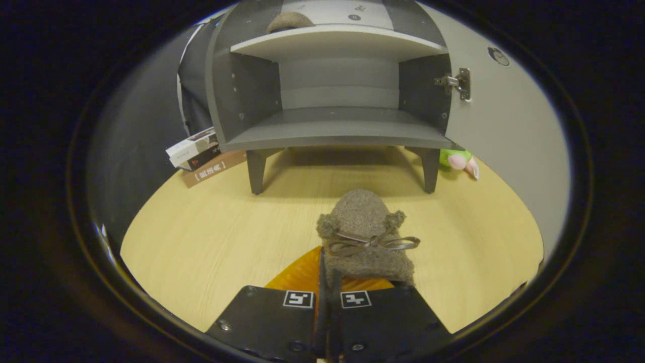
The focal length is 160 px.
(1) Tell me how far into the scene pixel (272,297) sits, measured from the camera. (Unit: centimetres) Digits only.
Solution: 6.4
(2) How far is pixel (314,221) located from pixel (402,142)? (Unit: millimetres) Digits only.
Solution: 150
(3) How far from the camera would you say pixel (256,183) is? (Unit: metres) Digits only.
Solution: 0.246
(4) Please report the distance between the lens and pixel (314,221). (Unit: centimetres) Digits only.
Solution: 20.8
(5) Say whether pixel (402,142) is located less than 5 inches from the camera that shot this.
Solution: No
